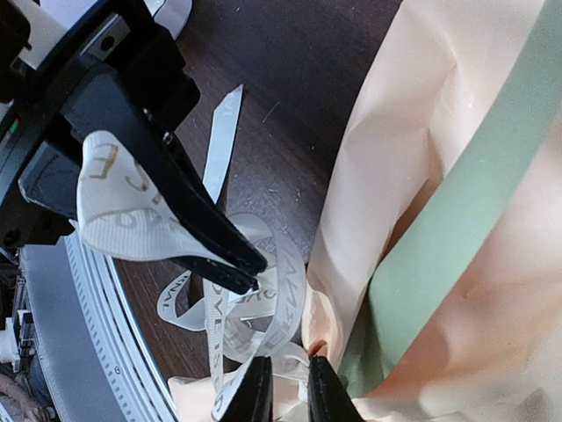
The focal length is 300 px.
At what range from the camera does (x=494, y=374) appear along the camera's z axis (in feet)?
0.25

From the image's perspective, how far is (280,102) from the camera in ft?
0.66

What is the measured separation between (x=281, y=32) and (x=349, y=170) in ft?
0.54

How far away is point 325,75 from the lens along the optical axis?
185mm

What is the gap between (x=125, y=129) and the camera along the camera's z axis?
2.81 inches

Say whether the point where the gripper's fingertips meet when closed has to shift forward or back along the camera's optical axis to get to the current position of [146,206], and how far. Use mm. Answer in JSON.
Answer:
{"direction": "back", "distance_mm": 24}

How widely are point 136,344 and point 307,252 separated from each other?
225mm

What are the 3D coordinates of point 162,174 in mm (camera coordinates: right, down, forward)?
(-34, -9, 76)

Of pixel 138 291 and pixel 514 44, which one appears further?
pixel 138 291

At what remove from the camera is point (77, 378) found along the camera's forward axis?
0.36 metres

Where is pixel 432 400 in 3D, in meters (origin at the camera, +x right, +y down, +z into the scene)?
(0.054, 0.070, 0.084)

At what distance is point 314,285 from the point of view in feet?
0.37

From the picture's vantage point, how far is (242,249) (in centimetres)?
8.6

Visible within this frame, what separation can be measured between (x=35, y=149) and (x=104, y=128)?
2.6 centimetres

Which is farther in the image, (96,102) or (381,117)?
(381,117)

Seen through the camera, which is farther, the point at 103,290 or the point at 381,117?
the point at 103,290

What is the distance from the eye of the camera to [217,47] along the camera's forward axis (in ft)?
0.80

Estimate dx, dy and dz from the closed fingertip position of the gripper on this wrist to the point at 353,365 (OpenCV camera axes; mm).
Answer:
(25, 5, 10)

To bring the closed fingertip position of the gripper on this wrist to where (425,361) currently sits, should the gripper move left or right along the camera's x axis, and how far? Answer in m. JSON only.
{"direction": "right", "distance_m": 0.050}

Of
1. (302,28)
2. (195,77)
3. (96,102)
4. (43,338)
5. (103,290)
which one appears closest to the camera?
(96,102)

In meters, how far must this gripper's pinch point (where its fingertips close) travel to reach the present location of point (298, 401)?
0.04

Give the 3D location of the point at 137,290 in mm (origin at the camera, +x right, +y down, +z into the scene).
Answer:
(-150, 82, 270)

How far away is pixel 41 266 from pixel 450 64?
706 millimetres

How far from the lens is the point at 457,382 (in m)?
0.08

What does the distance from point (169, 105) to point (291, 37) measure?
133mm

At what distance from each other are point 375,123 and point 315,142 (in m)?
0.08

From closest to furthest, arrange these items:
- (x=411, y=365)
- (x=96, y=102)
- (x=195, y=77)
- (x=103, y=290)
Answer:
(x=96, y=102) < (x=411, y=365) < (x=195, y=77) < (x=103, y=290)
